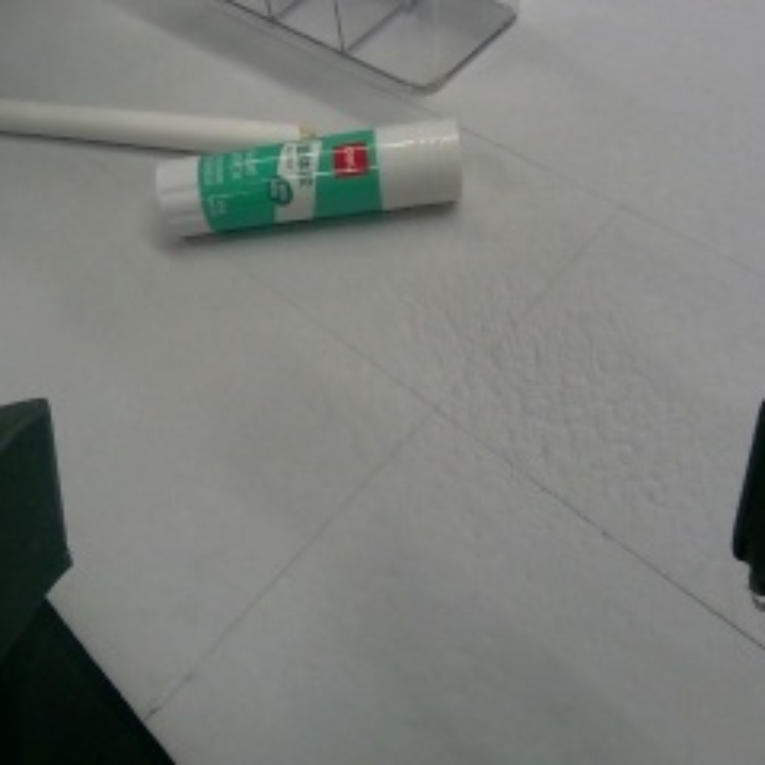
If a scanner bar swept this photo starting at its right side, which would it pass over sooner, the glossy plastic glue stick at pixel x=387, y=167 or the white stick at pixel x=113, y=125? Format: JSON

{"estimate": "the glossy plastic glue stick"}

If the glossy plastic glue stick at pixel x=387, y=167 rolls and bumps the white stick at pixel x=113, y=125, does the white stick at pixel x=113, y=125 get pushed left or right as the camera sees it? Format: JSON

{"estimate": "left"}

